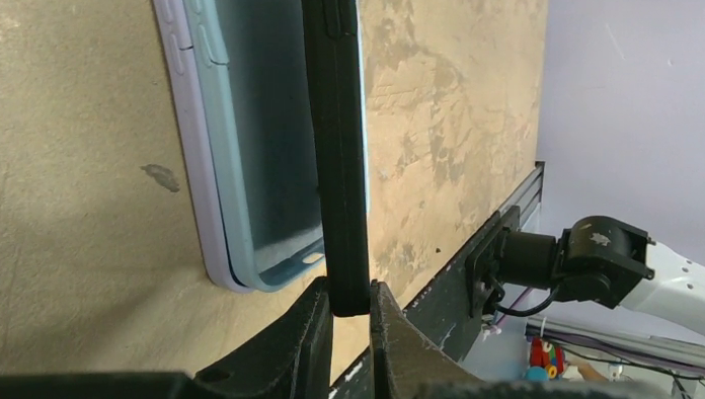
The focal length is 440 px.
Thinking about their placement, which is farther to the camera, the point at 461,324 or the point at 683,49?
the point at 683,49

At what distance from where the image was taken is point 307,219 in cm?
17.2

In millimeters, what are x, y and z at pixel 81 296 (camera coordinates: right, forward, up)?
(-76, 125, -27)

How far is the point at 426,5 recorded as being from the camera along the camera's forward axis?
0.29m

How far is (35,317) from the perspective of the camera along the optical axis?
0.12 meters

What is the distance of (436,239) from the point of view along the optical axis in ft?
1.18

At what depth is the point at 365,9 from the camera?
0.756ft

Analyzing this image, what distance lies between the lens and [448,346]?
0.39 metres

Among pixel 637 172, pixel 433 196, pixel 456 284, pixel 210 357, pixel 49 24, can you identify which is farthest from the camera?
pixel 637 172

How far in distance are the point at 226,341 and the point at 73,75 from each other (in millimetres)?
107

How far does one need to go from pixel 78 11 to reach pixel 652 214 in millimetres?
775

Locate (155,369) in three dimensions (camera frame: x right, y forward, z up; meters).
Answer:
(-0.066, 0.147, -0.057)

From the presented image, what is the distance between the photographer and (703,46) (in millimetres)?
575

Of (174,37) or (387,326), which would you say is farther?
(174,37)

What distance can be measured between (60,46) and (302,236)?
9.5 cm

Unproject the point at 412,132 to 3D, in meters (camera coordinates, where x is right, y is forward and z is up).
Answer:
(0.041, 0.296, 0.045)

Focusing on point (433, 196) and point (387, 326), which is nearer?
point (387, 326)

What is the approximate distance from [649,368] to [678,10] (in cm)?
55.7

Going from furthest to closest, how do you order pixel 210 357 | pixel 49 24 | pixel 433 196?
pixel 433 196 → pixel 210 357 → pixel 49 24

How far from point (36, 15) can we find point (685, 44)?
2.429ft

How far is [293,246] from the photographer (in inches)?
6.64

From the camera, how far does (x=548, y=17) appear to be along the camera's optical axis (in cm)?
66.2

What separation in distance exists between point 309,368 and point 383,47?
0.670 ft
